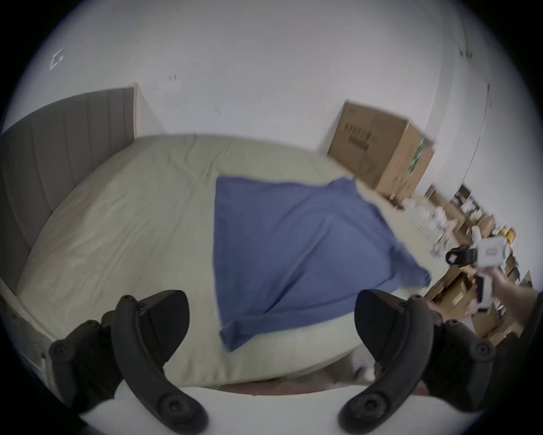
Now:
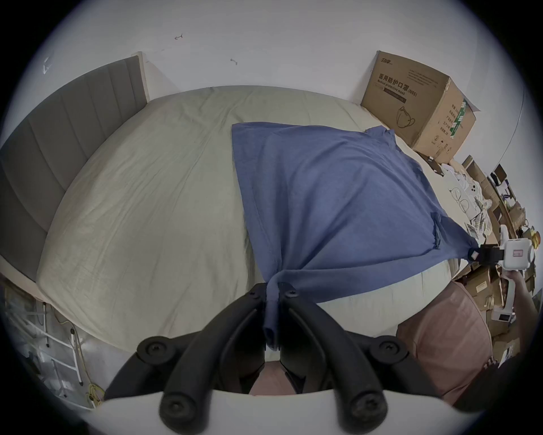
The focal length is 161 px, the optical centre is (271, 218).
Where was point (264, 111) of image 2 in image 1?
[243, 166]
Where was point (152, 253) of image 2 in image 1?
[153, 290]
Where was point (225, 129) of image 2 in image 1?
[210, 182]
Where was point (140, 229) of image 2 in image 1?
[140, 268]
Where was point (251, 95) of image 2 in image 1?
[231, 147]
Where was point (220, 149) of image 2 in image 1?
[208, 202]
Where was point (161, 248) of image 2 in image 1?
[162, 287]
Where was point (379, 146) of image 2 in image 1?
[342, 196]
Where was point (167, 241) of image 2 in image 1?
[167, 281]
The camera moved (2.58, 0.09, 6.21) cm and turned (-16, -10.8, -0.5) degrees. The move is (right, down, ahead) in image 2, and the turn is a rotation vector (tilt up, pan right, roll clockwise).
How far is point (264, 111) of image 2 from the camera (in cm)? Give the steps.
Match in image 1: (243, 166)
Lens distortion: too large to triangulate
Depth ≈ 47.5 cm
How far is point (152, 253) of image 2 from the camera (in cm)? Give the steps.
Match in image 1: (153, 290)
Lens distortion: too large to triangulate
Depth ≈ 18.6 cm
